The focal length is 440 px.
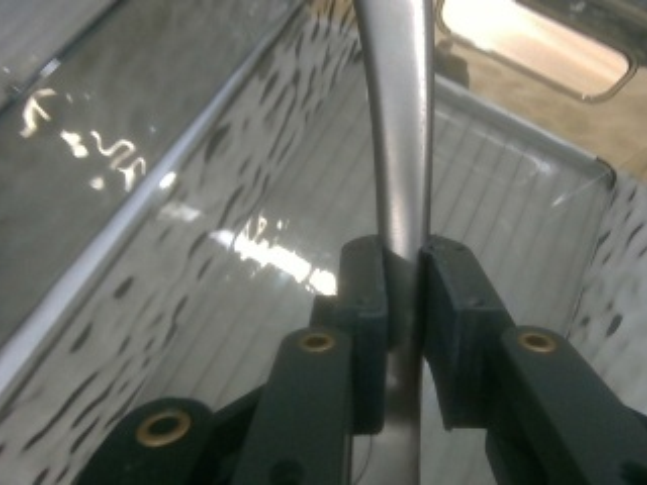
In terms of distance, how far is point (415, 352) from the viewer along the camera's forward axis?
0.288 ft

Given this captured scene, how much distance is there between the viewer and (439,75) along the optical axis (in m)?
0.225

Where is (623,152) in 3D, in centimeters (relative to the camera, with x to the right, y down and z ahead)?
(14.4, -4.3, 19.8)

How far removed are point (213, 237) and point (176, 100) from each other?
65 mm

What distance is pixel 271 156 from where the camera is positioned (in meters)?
0.187

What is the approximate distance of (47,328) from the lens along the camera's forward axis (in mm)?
187

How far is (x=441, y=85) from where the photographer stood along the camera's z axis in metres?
0.224

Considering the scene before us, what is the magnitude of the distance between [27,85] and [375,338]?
4.90 inches

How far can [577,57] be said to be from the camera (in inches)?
6.82

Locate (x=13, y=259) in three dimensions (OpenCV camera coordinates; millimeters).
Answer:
(-106, 6, 160)

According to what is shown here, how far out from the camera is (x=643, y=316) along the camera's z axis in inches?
5.50

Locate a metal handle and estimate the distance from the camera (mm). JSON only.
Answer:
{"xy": [395, 130], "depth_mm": 79}

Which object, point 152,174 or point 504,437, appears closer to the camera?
point 504,437

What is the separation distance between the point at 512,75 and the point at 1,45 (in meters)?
0.244

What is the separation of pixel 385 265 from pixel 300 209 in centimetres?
12.3

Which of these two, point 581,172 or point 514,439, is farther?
point 581,172

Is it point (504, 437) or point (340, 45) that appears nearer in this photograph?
point (504, 437)

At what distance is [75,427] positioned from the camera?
14.5 cm
